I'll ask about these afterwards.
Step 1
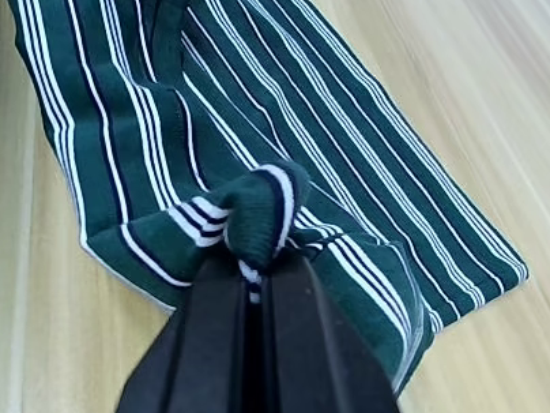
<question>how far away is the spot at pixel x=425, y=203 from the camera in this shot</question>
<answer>220mm</answer>
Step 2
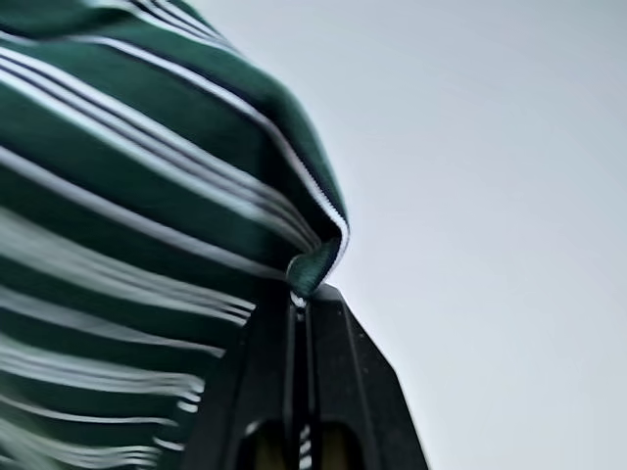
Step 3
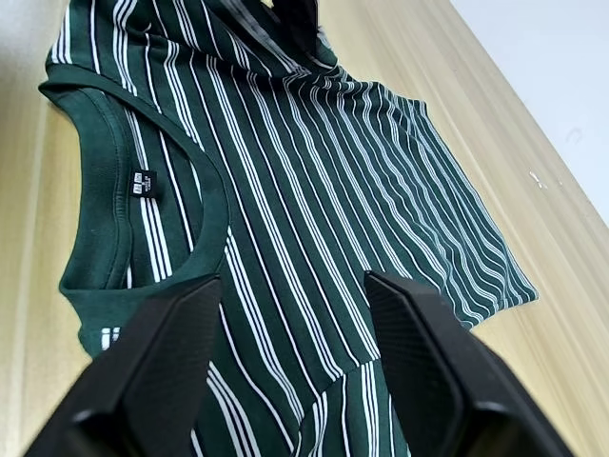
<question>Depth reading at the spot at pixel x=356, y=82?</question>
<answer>314mm</answer>
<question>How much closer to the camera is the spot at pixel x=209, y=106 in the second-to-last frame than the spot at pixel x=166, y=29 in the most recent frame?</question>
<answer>130mm</answer>
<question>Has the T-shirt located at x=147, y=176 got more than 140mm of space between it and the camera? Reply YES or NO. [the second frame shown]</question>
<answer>NO</answer>
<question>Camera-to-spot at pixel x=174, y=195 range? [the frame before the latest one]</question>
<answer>74mm</answer>
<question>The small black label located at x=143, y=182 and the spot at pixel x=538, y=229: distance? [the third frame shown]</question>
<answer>470mm</answer>
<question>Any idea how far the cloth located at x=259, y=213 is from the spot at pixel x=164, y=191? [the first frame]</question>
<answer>81mm</answer>
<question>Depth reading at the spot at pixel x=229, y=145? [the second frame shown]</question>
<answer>73mm</answer>
